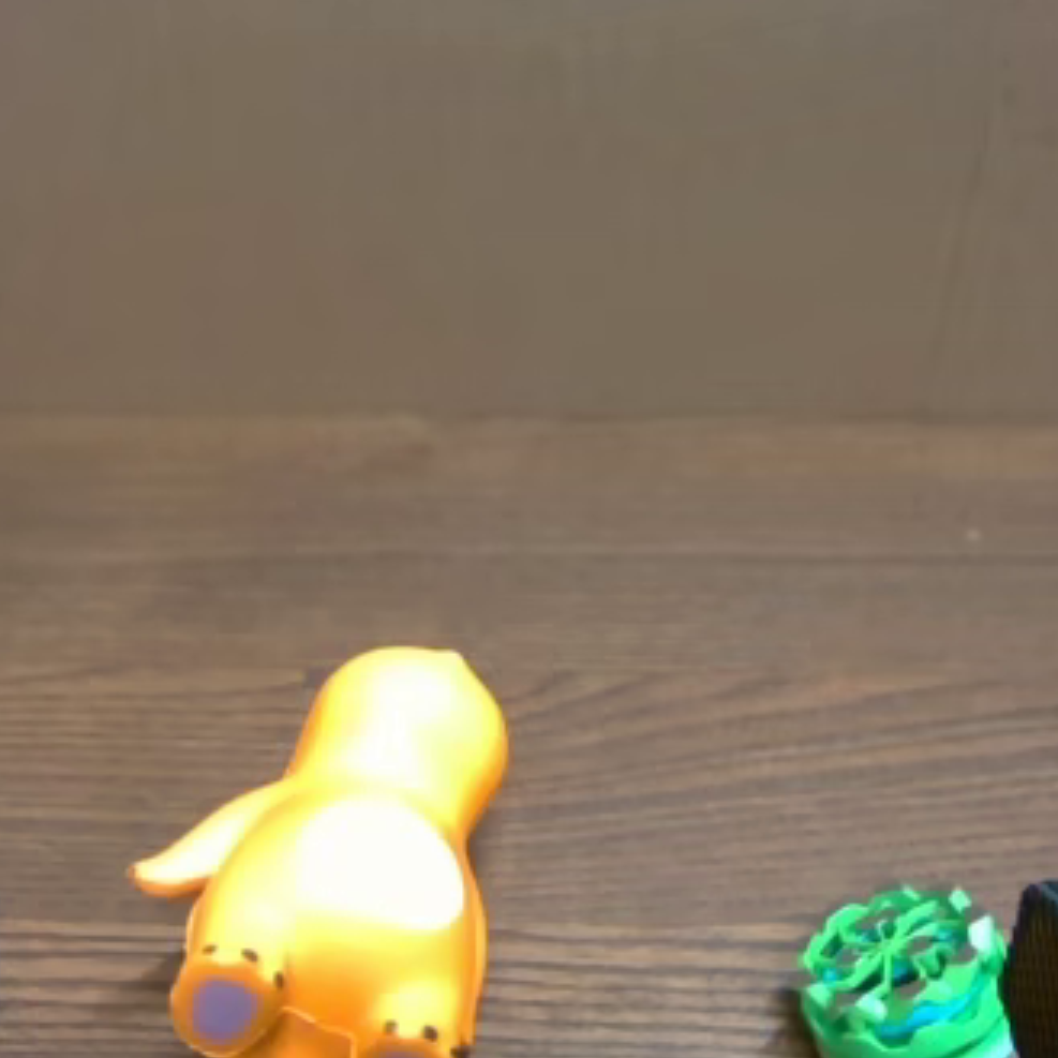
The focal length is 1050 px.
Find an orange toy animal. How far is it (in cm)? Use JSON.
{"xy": [326, 992], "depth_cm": 20.9}
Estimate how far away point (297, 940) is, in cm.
20.8
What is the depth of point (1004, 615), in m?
0.432
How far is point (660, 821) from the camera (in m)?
0.331
